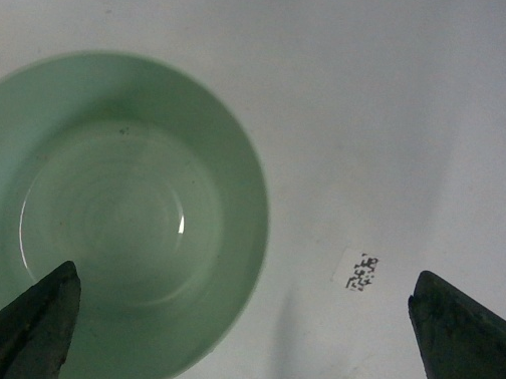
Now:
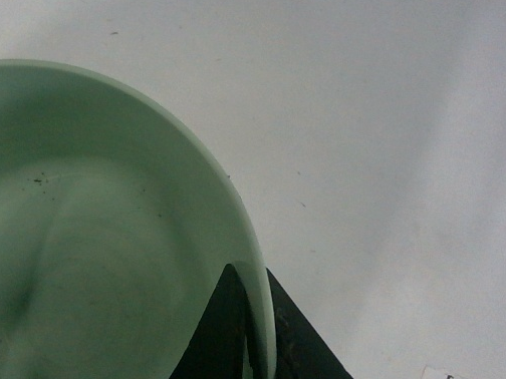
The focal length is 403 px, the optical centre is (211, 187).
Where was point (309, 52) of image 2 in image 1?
[255, 21]
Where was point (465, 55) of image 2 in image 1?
[377, 20]
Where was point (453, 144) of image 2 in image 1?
[367, 87]
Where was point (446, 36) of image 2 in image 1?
[362, 6]
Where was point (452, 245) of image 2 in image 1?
[366, 160]
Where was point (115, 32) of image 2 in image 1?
[110, 12]
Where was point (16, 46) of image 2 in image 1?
[39, 24]
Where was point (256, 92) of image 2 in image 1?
[215, 52]
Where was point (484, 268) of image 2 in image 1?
[391, 177]
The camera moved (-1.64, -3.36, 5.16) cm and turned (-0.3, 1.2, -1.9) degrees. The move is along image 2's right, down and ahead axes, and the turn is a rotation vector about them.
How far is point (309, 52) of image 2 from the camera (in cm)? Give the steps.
Match in image 1: (255, 21)
Lens distortion: small
Corrected for the turn = (255, 21) rotated by (0.3, -1.2, 1.9) degrees = (252, 20)
Shift in x = 252 − 309 = -57 px
Pixels from centre = 252 − 211 = 41 px
Depth = (focal length × move right − pixels from centre × move ahead) / shift = (403 × (-1.64) − 41 × 5.16) / (-57) = (-660.92 − 211.56) / (-57) = -872.48 / (-57) = 15.3 cm
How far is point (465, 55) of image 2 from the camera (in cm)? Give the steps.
Match in image 1: (377, 20)
Lens distortion: small
Corrected for the turn = (377, 20) rotated by (0.3, -1.2, 1.9) degrees = (373, 24)
Shift in x = 373 − 465 = -92 px
Pixels from centre = 373 − 211 = 162 px
Depth = (focal length × move right − pixels from centre × move ahead) / shift = (403 × (-1.64) − 162 × 5.16) / (-92) = (-660.92 − 835.92) / (-92) = -1496.84 / (-92) = 16.3 cm
